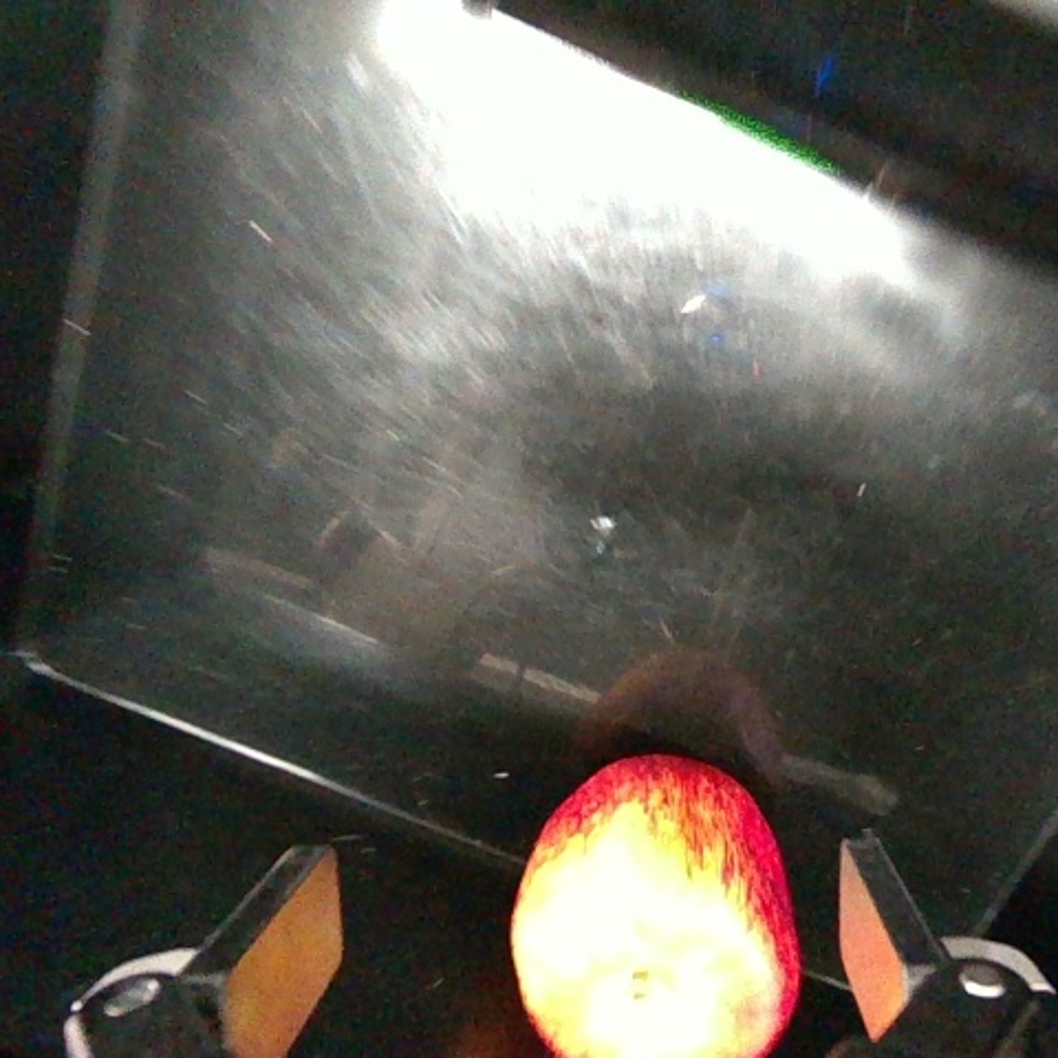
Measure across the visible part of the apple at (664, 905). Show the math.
True size ≈ 6.7 cm
Endpoints: (514, 905), (790, 905)
Size in pixels = 790 - 514 = 276 px
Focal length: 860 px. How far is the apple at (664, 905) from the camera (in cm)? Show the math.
Distance from the camera = focal length · true size / size in pixels = 860 · 6.7 / 276 = 20.9 cm
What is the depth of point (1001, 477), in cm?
21.1
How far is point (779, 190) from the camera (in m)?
0.195
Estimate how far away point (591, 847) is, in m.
0.203
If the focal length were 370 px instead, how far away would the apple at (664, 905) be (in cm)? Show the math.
Distance from the camera = focal length · true size / size in pixels = 370 · 6.7 / 276 = 9.0 cm
